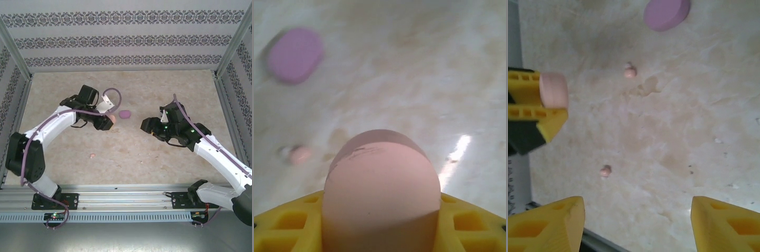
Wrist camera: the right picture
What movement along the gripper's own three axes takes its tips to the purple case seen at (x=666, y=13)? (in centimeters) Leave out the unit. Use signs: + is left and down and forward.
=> [-3.8, -9.0, +22.5]
